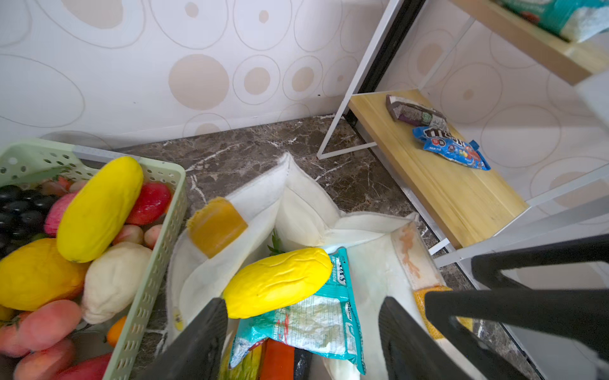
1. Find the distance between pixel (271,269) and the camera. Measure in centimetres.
About 22.0 centimetres from the camera.
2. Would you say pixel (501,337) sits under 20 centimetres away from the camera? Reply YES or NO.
NO
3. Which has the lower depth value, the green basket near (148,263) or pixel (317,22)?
It's the green basket near (148,263).
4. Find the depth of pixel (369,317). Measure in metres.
That's 0.241 metres.
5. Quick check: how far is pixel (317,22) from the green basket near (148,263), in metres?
Straight line: 0.459 metres.
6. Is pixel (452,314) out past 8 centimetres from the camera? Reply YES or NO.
YES
